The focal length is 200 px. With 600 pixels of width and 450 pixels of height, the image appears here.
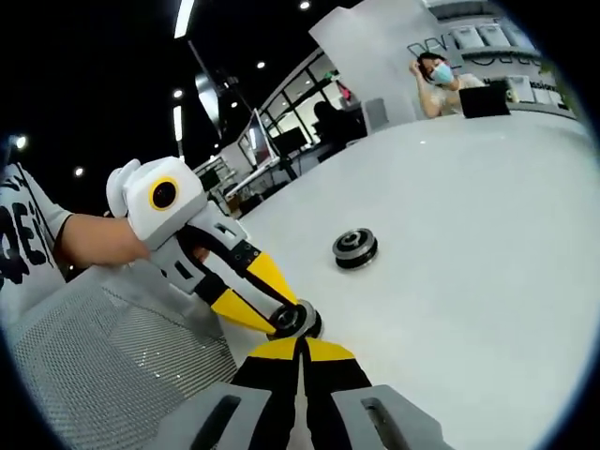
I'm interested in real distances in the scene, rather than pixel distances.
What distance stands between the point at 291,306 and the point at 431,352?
10.5 centimetres

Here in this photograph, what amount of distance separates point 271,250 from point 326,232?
9.5 cm

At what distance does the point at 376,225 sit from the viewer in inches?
8.63

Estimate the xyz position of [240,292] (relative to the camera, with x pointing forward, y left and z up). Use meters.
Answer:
(0.246, 0.081, -0.072)

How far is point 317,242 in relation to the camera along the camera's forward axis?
25.8cm

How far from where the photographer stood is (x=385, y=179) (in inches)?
12.79

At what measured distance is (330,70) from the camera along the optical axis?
2487mm

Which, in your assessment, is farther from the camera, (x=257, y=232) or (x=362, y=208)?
(x=257, y=232)

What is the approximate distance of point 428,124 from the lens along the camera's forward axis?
64.7 centimetres

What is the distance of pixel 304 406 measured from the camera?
8.8 centimetres

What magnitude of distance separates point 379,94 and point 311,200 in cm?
235.1

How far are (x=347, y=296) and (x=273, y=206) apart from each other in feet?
1.501

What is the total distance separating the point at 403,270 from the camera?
144mm

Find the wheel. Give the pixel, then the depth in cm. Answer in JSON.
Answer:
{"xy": [295, 321], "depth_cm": 13.2}

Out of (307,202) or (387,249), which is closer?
(387,249)

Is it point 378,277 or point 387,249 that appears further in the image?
point 387,249

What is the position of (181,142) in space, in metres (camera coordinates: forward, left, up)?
(3.058, 2.383, 1.903)

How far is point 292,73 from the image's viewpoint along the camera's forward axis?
2786 mm
